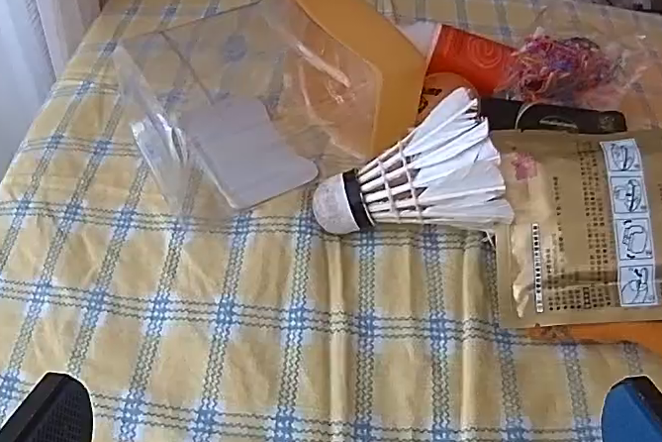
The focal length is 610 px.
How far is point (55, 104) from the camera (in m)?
0.339
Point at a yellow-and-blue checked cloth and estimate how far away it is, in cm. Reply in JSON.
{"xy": [326, 440], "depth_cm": 21.6}
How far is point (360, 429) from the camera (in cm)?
22.0
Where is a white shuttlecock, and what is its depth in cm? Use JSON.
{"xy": [440, 171], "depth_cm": 25.6}
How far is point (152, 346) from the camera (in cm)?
24.1
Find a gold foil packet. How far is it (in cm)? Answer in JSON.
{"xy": [638, 225], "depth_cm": 24.3}
